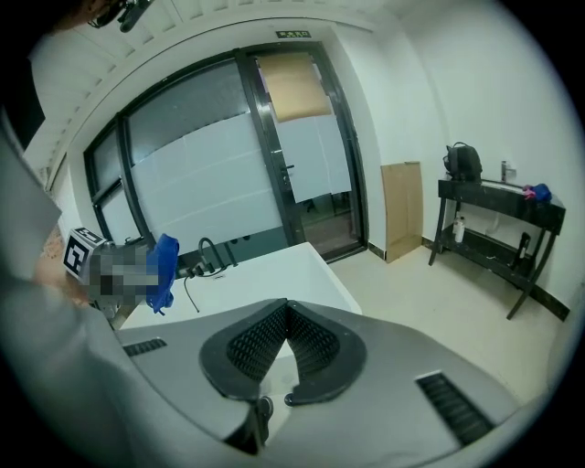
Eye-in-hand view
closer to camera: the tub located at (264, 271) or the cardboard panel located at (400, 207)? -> The tub, by the look of it.
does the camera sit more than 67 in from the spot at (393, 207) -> no
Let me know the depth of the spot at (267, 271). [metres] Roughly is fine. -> It's about 0.93 m away.
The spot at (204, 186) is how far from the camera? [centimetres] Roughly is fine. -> Maybe 114 cm.
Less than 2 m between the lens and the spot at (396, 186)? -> yes
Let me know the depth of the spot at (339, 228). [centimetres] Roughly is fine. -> I'd say 146 cm.
